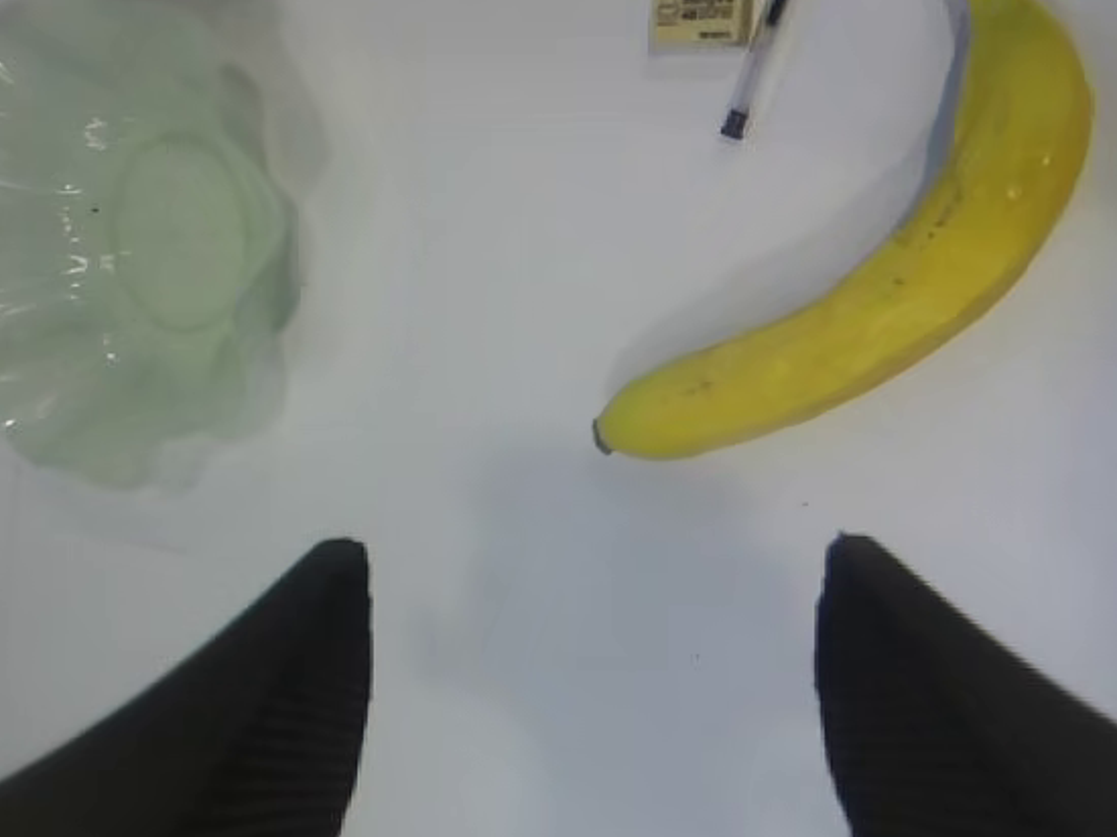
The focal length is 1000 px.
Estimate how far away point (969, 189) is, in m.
0.271
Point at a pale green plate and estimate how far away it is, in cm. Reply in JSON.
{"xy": [5, 360], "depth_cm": 47.2}
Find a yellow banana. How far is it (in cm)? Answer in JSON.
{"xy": [898, 259], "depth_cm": 28.2}
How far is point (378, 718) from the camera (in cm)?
44.9
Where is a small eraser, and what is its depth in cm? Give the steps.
Pixel: (699, 13)
Opposite edges: (650, 10), (754, 10)
Size in pixels = 754 - 650 = 104 px
Real size ≈ 3.4 cm
Depth = focal length × real size / size in pixels = 1000 × 3.4 / 104 = 32.7 cm
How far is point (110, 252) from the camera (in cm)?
48.8
